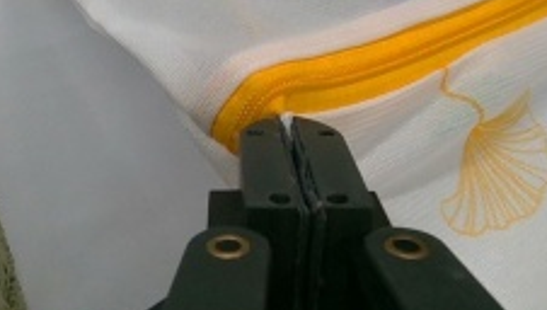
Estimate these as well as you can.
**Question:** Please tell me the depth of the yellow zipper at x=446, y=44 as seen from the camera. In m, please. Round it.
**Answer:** It's roughly 0.18 meters from the lens.

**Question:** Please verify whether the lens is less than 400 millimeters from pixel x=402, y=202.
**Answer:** yes

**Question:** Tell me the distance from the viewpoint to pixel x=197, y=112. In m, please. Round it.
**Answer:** 0.13 meters from the camera.

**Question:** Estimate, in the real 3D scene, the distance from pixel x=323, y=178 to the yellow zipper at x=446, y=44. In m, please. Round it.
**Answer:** approx 0.11 meters

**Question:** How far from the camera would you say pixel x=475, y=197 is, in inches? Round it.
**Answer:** The depth is 7 inches.

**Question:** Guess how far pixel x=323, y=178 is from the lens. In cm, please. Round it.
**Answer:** The camera is 9 centimeters from pixel x=323, y=178.

